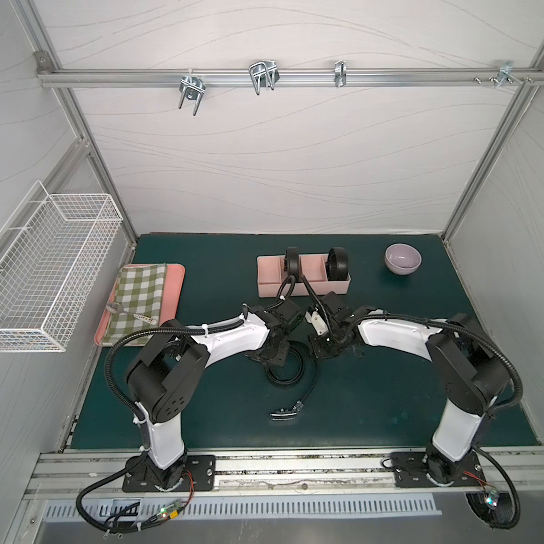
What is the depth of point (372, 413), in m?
0.842
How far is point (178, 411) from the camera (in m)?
0.503
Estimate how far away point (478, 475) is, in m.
0.753
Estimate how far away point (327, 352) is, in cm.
83.1
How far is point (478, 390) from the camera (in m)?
0.483
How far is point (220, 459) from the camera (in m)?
0.783
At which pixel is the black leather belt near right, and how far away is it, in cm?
(291, 264), 98.5 cm
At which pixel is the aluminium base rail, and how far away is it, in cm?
(67, 473), 76.1 cm
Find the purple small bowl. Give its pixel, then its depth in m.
(400, 259), 1.138 m
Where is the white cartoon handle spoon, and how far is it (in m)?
(114, 307), 1.001 m
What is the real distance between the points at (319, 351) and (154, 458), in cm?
42.3
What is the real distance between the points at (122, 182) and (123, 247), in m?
0.255
